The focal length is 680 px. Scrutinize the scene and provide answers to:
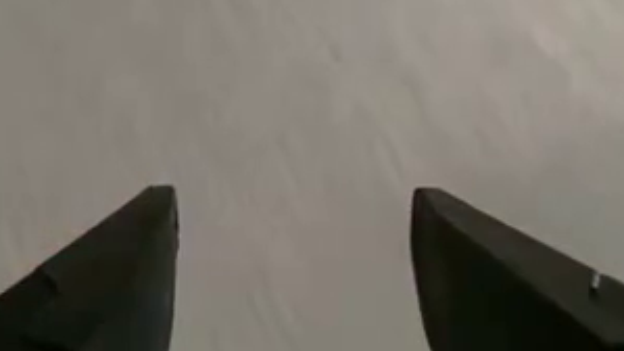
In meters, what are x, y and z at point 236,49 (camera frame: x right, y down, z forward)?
(-0.030, -0.051, 0.267)

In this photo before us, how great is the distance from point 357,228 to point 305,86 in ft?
0.183

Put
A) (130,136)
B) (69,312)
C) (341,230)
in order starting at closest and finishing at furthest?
1. (69,312)
2. (341,230)
3. (130,136)

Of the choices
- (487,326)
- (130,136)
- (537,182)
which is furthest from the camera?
(130,136)

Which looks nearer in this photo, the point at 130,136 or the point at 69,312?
the point at 69,312

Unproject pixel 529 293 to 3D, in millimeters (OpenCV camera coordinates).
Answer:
(23, 12, 76)

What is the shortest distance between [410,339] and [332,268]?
0.036 meters

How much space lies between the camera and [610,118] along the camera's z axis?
21.8 centimetres

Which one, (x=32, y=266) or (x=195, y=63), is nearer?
(x=195, y=63)

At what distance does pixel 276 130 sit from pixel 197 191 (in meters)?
0.043

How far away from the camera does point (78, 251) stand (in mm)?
78

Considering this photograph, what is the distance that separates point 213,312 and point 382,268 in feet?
0.238

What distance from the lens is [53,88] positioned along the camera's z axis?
30.5 centimetres

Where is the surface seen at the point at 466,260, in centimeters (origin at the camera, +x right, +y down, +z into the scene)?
(1.9, 1.1, 9.1)

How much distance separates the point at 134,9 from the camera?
286mm

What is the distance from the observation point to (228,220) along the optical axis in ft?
0.888

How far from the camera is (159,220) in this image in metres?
0.088

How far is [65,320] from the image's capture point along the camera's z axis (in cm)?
6.3

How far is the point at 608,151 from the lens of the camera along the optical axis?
21.9cm

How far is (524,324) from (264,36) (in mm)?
201

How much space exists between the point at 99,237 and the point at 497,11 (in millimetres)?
182

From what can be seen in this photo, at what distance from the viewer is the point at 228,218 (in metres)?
0.271

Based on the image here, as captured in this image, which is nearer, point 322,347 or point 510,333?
point 510,333
